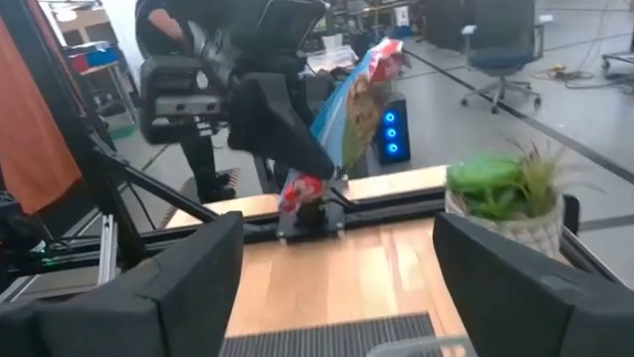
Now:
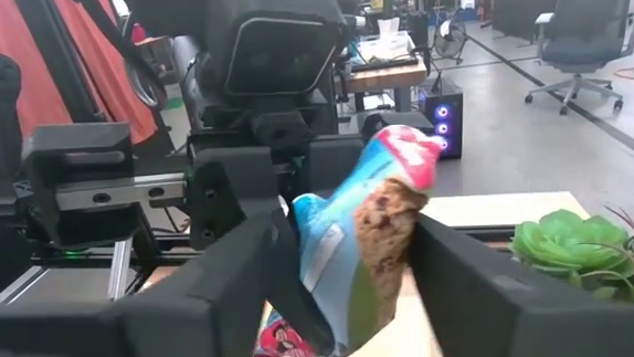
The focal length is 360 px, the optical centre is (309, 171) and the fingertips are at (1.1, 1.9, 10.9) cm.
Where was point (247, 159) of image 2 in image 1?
[272, 79]
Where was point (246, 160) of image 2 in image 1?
[272, 79]
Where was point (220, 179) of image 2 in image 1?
[256, 91]
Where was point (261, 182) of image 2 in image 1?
[281, 93]
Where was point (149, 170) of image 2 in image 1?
[203, 93]
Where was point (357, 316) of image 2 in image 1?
[346, 149]
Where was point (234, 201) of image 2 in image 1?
[265, 104]
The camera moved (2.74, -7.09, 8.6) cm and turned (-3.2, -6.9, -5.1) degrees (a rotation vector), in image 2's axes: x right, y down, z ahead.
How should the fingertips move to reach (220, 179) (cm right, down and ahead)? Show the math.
In image 1: (256, 91)
Lens distortion: small
Corrected for the turn = (256, 91) rotated by (3.2, 6.9, 5.1) degrees = (307, 68)
Shift in y = 68 − 179 = -111 px
Pixels from centre = 68 − 171 = -103 px
Depth = (focal length × move down − pixels from centre × move ahead) ÷ shift = (360 × (-7.09) − (-103) × 8.6) ÷ (-111) = (-2552.4 − (-885.8)) ÷ (-111) = -1666.6 ÷ (-111) = 15.0 cm
Right of the camera = (x − centre x) × depth ÷ focal length = (220 − 309) × 15.0 ÷ 360 = -3.7 cm
Down from the camera = (y − centre y) × depth ÷ focal length = (179 − 171) × 15.0 ÷ 360 = 0.3 cm
From the fingertips = (right, down, depth) − fingertips = (-3.7, 0.3, 15.0) − (1.1, 1.9, 10.9) = (-4.8, -1.6, 4.1) cm
Between the fingers? no
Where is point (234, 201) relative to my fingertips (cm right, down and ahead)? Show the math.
In image 1: (265, 104)
Lens distortion: small
Corrected for the turn = (265, 104) rotated by (3.2, 6.9, 5.1) degrees = (315, 82)
Shift in y = 82 − 201 = -119 px
Pixels from centre = 82 − 171 = -89 px
Depth = (focal length × move down − pixels from centre × move ahead) ÷ shift = (360 × (-7.09) − (-89) × 8.6) ÷ (-119) = (-2552.4 − (-765.4)) ÷ (-119) = -1787 ÷ (-119) = 15.0 cm
Right of the camera = (x − centre x) × depth ÷ focal length = (234 − 309) × 15.0 ÷ 360 = -3.1 cm
Down from the camera = (y − centre y) × depth ÷ focal length = (201 − 171) × 15.0 ÷ 360 = 1.2 cm
From the fingertips = (right, down, depth) − fingertips = (-3.1, 1.2, 15.0) − (1.1, 1.9, 10.9) = (-4.2, -0.7, 4.1) cm
Between the fingers? no
